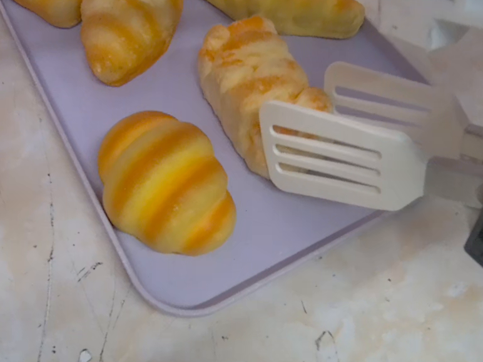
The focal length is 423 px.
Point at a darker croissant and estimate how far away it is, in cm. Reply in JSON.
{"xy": [164, 181], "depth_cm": 21.5}
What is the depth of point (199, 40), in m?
0.330
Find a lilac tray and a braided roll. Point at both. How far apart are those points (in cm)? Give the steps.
Lilac tray: pixel (275, 237), depth ≈ 25.7 cm
Braided roll: pixel (245, 75), depth ≈ 25.9 cm
Difference in the image plane ≈ 9.5 cm
Depth difference = 25.9 − 25.7 = 0.2 cm
Straight-line distance = √(difference in the image plane² + depth difference²) = √(9.5² + 0.2²) = 9.5 cm
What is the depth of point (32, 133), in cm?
27.1
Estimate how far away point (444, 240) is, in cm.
27.6
